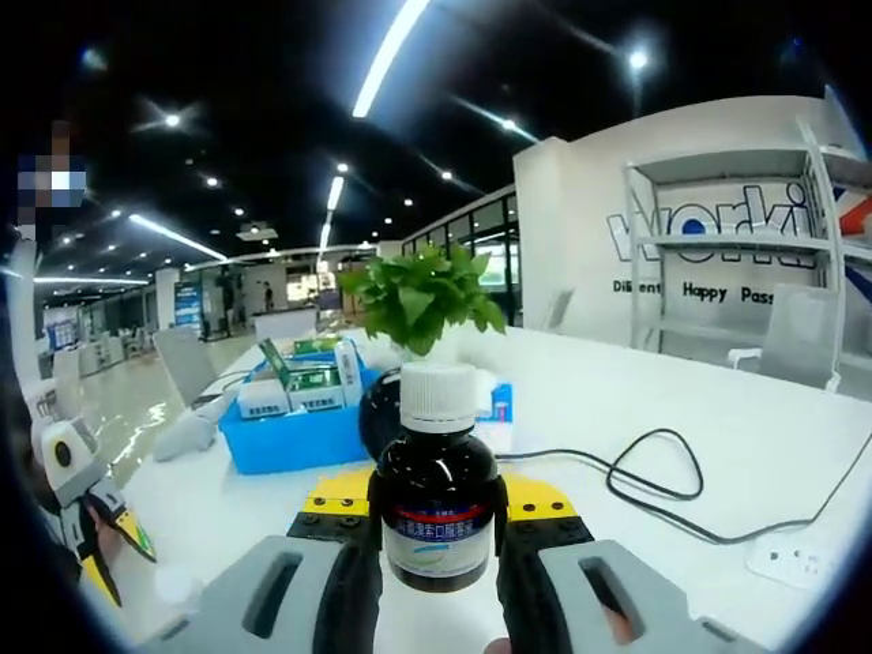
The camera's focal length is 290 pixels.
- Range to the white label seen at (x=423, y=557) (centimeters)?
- The camera is 8 cm from the white label seen at (x=423, y=557).
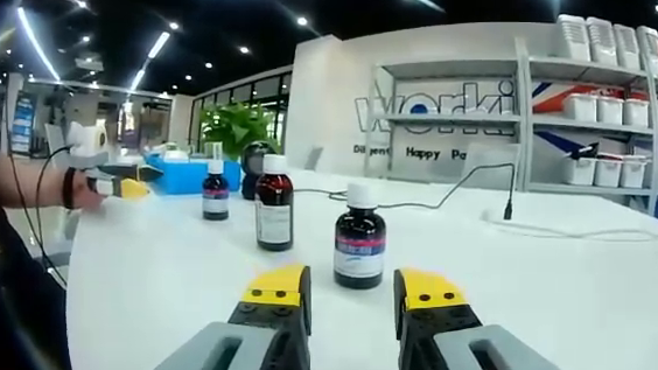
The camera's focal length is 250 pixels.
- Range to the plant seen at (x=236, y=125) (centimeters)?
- The camera is 82 cm from the plant seen at (x=236, y=125).
